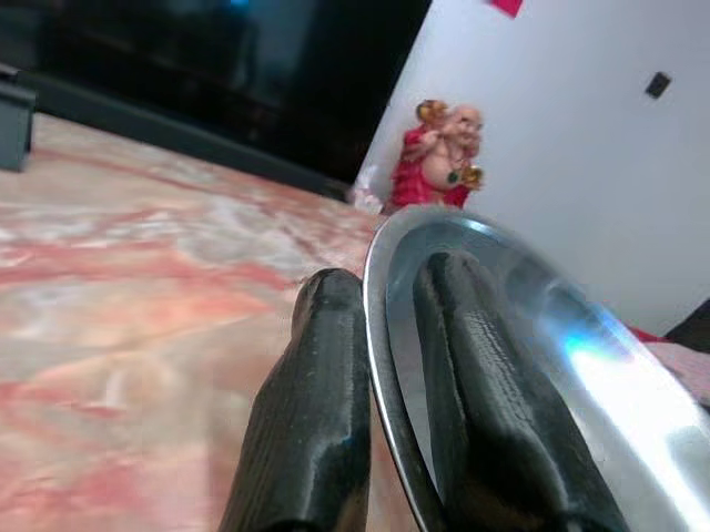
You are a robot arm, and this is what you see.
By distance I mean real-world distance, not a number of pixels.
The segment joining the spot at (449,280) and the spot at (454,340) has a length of 20 millimetres.
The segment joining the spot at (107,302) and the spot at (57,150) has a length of 331 millimetres.
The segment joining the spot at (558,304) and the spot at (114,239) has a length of 390 millimetres.
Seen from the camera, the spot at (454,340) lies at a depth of 69 millimetres.
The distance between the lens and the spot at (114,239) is 423 millimetres.
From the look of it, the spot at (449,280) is 86 millimetres from the camera.
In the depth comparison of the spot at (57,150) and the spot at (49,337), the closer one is the spot at (49,337).
